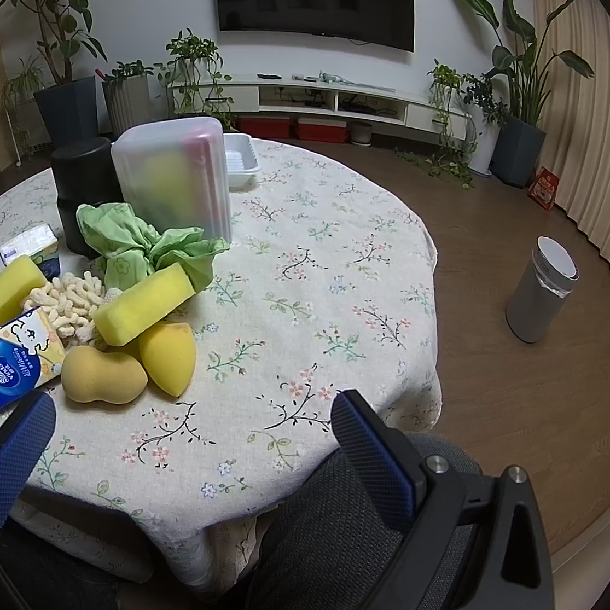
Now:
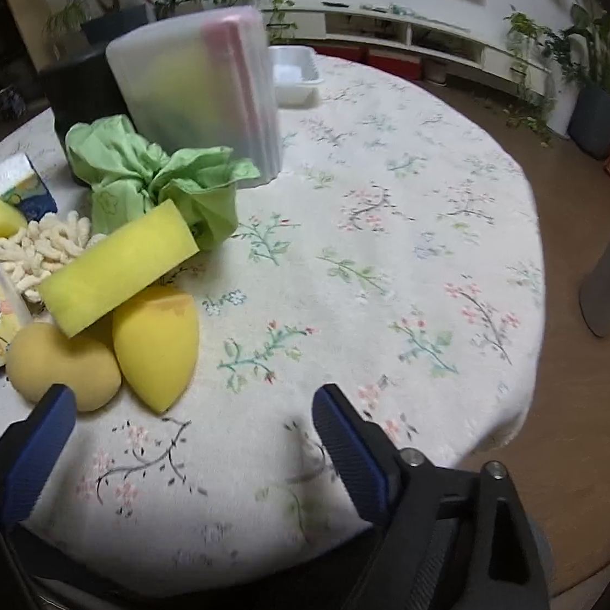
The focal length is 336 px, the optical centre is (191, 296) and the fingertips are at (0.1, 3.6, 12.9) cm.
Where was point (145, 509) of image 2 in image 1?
[176, 460]
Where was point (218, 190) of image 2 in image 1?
[204, 258]
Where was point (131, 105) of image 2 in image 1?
[127, 194]
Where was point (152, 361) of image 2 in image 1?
[173, 363]
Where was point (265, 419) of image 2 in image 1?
[244, 395]
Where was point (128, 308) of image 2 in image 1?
[152, 330]
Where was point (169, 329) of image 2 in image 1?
[183, 341]
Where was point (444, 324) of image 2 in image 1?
[353, 331]
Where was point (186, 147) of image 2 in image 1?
[171, 228]
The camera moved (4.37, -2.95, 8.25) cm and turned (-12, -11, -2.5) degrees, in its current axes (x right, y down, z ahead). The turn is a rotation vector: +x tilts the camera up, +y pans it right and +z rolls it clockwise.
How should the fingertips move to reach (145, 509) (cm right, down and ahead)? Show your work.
Match in image 1: (176, 460)
Lens distortion: too large to triangulate
Depth by eye: about 11.9 cm
Right of the camera: about -2.0 cm
Down from the camera: about 8.9 cm
From the fingertips = (right, down, depth) - fingertips = (-2.0, 8.9, 11.9) - (0.1, 3.6, 12.9) = (-2.1, 5.3, -1.0) cm
Between the fingers? no
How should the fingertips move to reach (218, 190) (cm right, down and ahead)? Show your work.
Match in image 1: (204, 258)
Lens distortion: small
Corrected for the turn = (204, 258) rotated by (12, 11, 2.5) degrees = (276, 184)
Parallax in x = 276 - 218 = 58 px
Pixels from centre = 276 - 191 = 85 px
Depth = (focal length * move right - pixels from centre * move ahead) / parallax = (336 * 4.37 - 85 * 8.25) / 58 = (1468.32 - 701.25) / 58 = 767.07 / 58 = 13.2 cm
Right of the camera: about 1.1 cm
Down from the camera: about -4.4 cm
From the fingertips = (right, down, depth) - fingertips = (1.1, -4.4, 13.2) - (0.1, 3.6, 12.9) = (1.0, -8.0, 0.3) cm
Between the fingers? no
